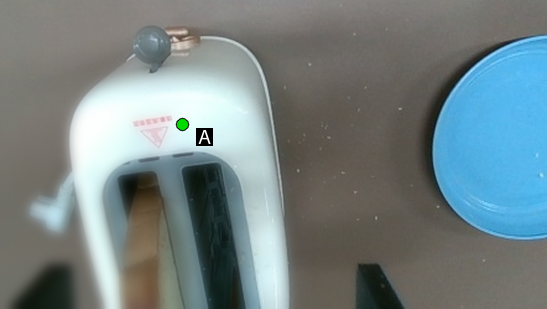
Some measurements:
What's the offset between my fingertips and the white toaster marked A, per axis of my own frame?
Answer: 0.029 m left, then 0.031 m up, then 0.130 m forward
